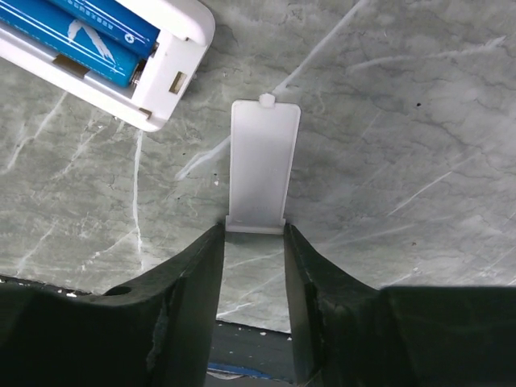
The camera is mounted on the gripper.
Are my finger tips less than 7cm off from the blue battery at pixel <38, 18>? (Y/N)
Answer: N.
